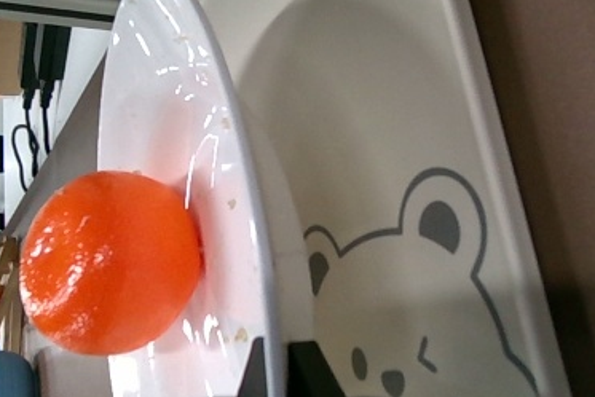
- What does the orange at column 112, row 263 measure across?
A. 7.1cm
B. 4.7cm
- A
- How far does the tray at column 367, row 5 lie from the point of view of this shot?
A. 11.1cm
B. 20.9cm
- B
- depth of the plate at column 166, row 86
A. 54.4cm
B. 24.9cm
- B
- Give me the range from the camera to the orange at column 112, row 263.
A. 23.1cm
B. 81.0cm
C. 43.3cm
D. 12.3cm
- A
